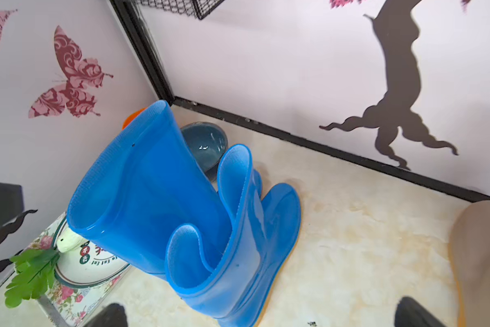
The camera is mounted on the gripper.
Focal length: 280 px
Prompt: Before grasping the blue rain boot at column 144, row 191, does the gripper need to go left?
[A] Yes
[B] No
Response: A

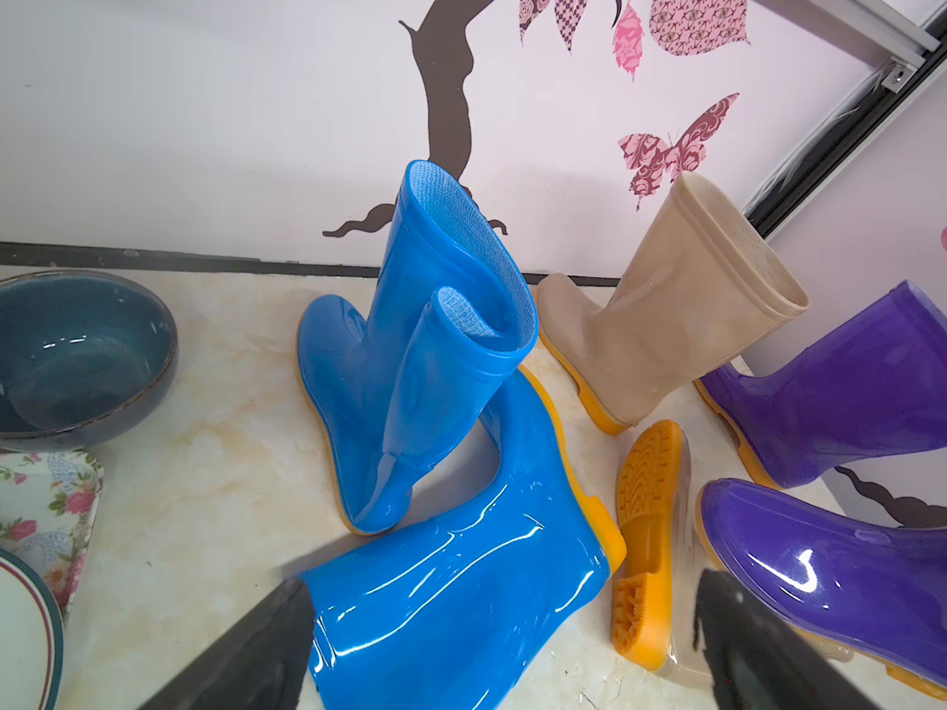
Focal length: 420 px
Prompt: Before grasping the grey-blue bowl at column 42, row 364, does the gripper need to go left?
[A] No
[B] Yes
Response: B

